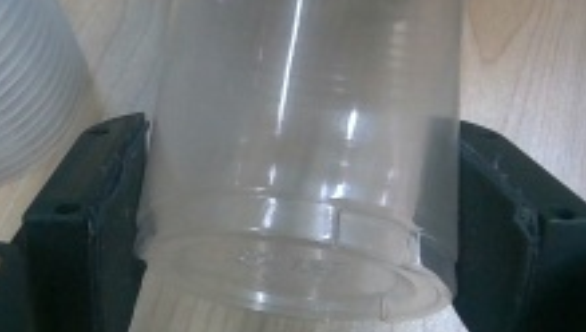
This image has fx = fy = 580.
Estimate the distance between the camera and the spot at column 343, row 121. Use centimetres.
Depth: 8.1 centimetres.
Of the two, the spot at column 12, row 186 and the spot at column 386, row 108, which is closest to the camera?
The spot at column 386, row 108 is closer to the camera.
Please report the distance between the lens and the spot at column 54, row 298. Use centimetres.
It's about 7.3 centimetres away.
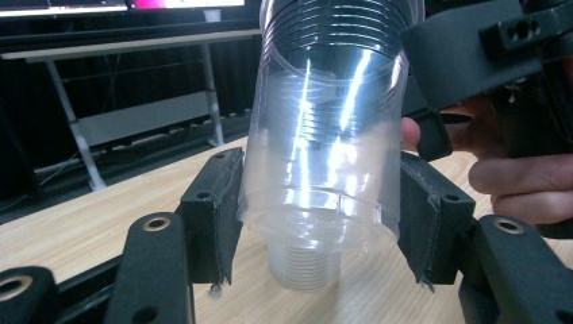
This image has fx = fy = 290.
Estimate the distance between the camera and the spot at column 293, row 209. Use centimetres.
Depth: 7.4 centimetres.
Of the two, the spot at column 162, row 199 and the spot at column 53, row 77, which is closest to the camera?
The spot at column 162, row 199 is closer to the camera.
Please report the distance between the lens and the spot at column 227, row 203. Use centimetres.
It's about 8.1 centimetres away.
